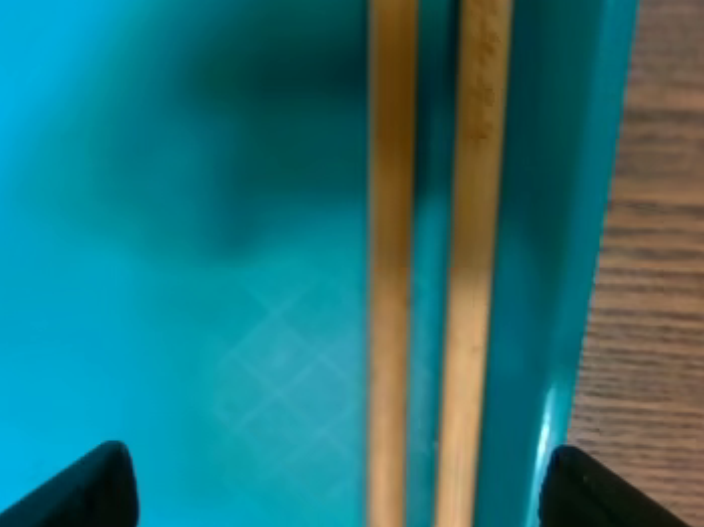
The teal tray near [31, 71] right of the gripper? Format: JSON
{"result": false}

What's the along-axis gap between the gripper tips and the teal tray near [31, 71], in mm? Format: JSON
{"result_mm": 47}

